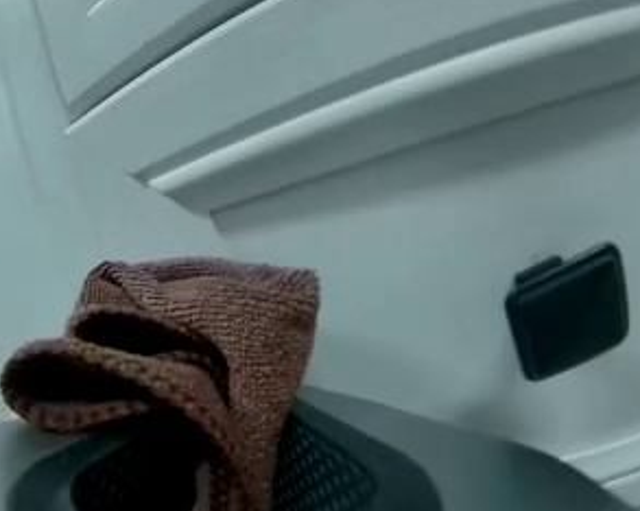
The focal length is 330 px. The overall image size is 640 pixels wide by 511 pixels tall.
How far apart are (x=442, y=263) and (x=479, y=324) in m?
0.023

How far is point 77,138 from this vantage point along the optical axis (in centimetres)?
9.6

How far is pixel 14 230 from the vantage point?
0.133 metres

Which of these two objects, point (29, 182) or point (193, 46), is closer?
point (193, 46)

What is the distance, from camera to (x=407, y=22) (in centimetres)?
6.8

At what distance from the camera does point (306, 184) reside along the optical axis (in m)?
0.093

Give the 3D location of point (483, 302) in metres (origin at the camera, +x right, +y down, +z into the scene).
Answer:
(0.048, 0.014, 0.096)

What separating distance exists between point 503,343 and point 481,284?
22 millimetres

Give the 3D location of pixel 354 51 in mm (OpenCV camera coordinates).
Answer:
(10, -49, 73)

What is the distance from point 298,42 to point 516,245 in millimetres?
79

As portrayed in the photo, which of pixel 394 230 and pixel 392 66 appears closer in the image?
pixel 392 66

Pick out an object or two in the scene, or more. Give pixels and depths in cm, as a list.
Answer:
- cloth [184, 339]: 8.1 cm

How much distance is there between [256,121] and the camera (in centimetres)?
8.3

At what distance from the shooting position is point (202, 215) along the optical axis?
3.92 inches

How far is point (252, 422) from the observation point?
8.3 cm

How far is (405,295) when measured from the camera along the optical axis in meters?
0.100

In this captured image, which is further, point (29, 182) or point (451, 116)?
point (29, 182)

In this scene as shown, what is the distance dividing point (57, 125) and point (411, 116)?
13.2 centimetres
